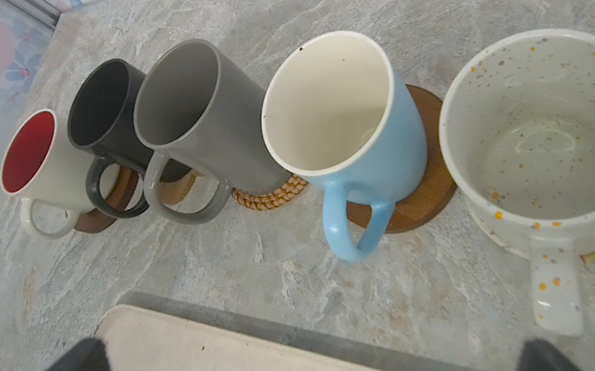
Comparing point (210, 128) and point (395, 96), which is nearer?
point (395, 96)

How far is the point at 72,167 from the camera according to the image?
437 mm

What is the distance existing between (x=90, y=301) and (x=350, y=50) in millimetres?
368

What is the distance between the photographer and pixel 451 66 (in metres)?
0.33

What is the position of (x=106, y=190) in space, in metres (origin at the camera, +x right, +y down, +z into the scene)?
(-0.201, 0.001, 0.472)

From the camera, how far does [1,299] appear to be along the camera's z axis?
549 millimetres

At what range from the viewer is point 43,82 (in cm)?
67.4

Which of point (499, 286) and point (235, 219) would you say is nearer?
point (499, 286)

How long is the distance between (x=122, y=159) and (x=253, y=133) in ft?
0.47

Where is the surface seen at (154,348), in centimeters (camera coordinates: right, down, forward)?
(-12.2, 12.6, 40.0)

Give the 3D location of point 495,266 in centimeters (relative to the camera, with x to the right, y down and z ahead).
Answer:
(12.4, 4.6, 27.9)

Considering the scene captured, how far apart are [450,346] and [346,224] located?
0.11m

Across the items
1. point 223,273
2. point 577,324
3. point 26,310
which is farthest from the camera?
point 26,310

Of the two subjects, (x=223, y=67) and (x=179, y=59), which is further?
(x=179, y=59)

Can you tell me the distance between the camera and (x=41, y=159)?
0.46 metres

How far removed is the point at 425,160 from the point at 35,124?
1.294 ft

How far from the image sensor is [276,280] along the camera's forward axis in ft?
1.18

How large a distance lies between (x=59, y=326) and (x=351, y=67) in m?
0.40

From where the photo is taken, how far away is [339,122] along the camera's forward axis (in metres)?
0.30

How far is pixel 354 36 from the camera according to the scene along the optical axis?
23.8 centimetres

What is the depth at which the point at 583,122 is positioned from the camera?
25.5cm

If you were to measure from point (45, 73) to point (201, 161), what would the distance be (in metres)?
0.51

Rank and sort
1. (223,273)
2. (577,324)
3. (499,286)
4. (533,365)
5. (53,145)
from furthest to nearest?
1. (53,145)
2. (223,273)
3. (499,286)
4. (577,324)
5. (533,365)
